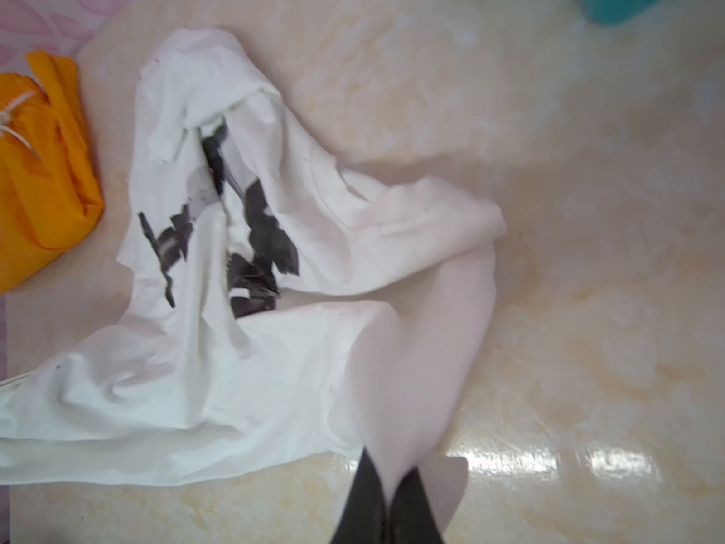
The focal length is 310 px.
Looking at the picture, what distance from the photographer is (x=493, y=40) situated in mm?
206

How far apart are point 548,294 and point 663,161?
0.303 ft

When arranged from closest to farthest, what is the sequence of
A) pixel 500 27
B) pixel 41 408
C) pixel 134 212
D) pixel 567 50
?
pixel 567 50, pixel 500 27, pixel 41 408, pixel 134 212

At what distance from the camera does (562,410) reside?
178 millimetres

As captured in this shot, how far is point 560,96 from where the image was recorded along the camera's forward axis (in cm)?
18.5

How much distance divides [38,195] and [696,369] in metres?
0.681

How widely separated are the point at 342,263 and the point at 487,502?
0.178m

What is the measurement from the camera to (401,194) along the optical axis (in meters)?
0.185

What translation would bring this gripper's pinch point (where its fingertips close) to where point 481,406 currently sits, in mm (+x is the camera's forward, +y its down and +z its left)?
(106, 35, -75)

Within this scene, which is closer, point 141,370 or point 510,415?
point 510,415

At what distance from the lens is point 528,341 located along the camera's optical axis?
0.618 feet

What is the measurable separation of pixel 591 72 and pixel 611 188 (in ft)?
0.229

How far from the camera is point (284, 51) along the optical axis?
0.298m

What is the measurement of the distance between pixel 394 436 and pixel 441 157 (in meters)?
0.189

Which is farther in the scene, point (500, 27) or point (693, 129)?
point (500, 27)

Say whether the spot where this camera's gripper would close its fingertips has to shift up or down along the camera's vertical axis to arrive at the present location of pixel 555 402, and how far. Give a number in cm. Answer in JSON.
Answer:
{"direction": "down", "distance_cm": 2.5}

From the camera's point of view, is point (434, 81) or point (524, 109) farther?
point (434, 81)

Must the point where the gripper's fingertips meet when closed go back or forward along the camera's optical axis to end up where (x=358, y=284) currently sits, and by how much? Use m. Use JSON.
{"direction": "forward", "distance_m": 0.105}

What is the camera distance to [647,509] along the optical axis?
15.7 centimetres

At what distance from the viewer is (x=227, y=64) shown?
28.6cm

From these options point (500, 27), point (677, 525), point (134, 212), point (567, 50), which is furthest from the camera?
point (134, 212)

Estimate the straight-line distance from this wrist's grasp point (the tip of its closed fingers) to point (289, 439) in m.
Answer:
0.207

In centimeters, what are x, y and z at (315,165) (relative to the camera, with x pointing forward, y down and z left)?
(24.2, -7.8, 3.6)

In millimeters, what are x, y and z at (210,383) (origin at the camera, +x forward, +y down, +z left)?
(307, 101, 146)

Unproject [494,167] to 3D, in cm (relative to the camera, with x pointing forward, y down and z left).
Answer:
(20.2, -6.7, -9.1)

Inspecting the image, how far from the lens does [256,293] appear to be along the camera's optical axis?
0.263m

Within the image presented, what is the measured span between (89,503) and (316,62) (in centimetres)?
58.2
